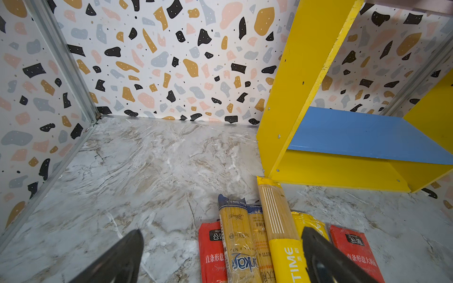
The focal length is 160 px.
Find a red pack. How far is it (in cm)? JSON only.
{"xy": [210, 244], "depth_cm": 32.0}
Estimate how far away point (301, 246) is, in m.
0.33
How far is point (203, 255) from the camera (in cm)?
30.9
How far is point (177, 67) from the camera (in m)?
0.53
